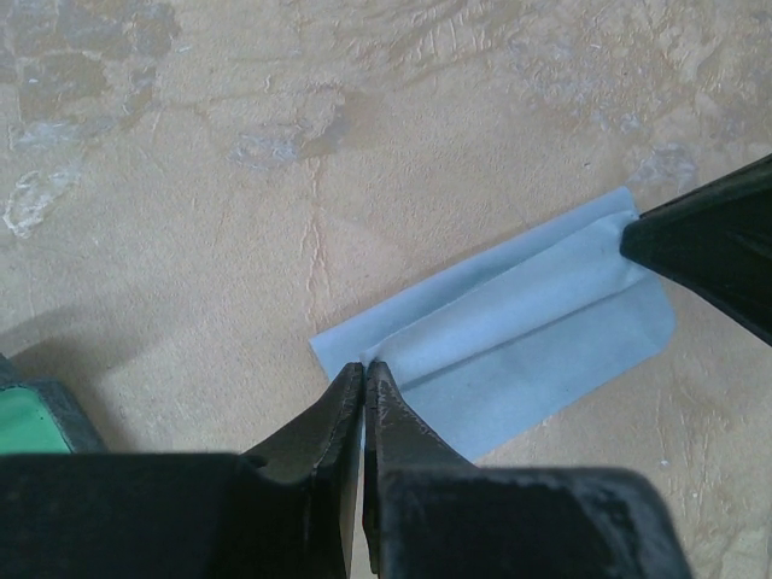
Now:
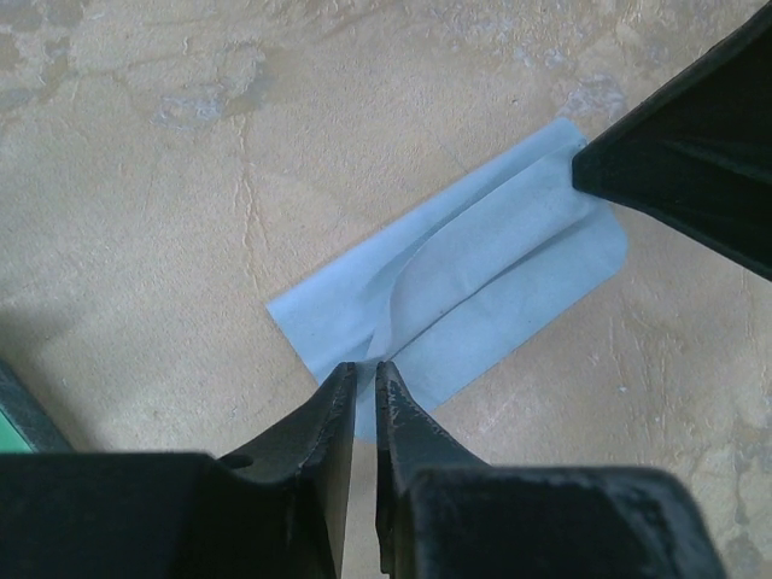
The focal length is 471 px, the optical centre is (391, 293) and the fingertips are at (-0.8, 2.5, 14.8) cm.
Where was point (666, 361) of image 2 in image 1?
[709, 438]
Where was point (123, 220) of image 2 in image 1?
[192, 255]
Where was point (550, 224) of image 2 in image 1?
[598, 287]
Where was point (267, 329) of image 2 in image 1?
[322, 376]
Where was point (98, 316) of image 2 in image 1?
[159, 349]
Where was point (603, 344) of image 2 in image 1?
[649, 416]
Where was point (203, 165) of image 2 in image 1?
[274, 206]
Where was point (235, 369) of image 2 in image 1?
[288, 413]
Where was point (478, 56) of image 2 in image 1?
[555, 115]
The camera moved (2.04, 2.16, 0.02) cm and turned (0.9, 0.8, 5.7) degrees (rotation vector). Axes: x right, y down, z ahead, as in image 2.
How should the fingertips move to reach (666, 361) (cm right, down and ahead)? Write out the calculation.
In image 1: (709, 438)
Lens distortion: small
Corrected for the turn = (709, 438) rotated by (-0.9, -0.8, -5.7) degrees = (714, 413)
Disparity in y = 413 − 361 = 52 px
Pixels from centre = 413 − 293 = 120 px
Depth = (focal length × move down − pixels from centre × move ahead) / disparity = (471 × 2.16 − 120 × 0.02) / 52 = (1017.36 − 2.4) / 52 = 1014.96 / 52 = 19.5 cm
Right of the camera ≈ 11.5 cm
Down from the camera ≈ 2.8 cm
From the fingertips = (right, down, depth) − fingertips = (11.5, 2.8, 19.5) − (-0.8, 2.5, 14.8) = (12.3, 0.3, 4.7) cm
Would closing now pinch that exact spot? no
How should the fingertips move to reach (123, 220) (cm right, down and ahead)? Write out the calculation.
In image 1: (192, 255)
Lens distortion: small
Corrected for the turn = (192, 255) rotated by (-0.9, -0.8, -5.7) degrees = (182, 283)
Disparity in y = 283 − 220 = 63 px
Pixels from centre = 283 − 293 = -10 px
Depth = (focal length × move down − pixels from centre × move ahead) / disparity = (471 × 2.16 − (-10) × 0.02) / 63 = (1017.36 − (-0.2)) / 63 = 1017.56 / 63 = 16.2 cm
Right of the camera = (x − centre x) × depth / focal length = (123 − 391) × 16.2 / 471 = -9.2 cm
Down from the camera = (y − centre y) × depth / focal length = (220 − 293) × 16.2 / 471 = -2.5 cm
From the fingertips = (right, down, depth) − fingertips = (-9.2, -2.5, 16.2) − (-0.8, 2.5, 14.8) = (-8.4, -5.0, 1.4) cm
Would closing now pinch that exact spot? no
